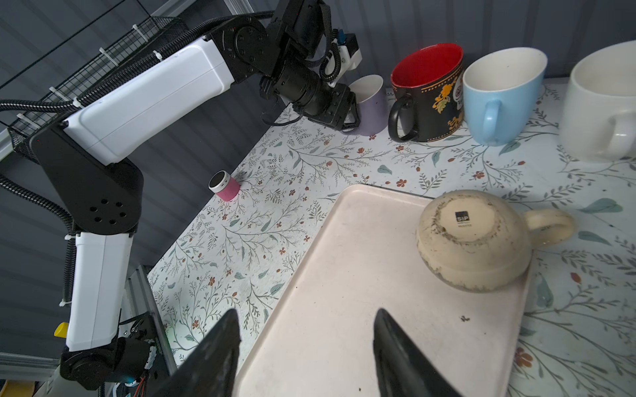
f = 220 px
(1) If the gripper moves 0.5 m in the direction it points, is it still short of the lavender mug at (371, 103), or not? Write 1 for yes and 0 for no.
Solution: 0
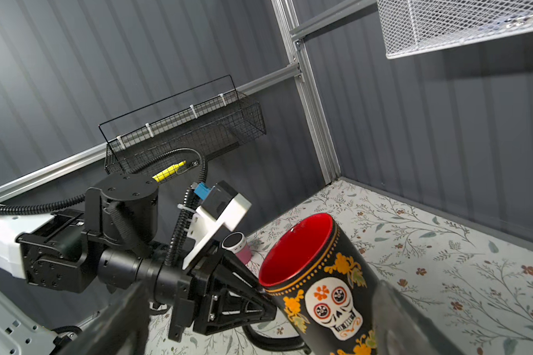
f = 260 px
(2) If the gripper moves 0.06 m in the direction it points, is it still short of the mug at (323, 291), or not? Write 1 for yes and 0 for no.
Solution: 1
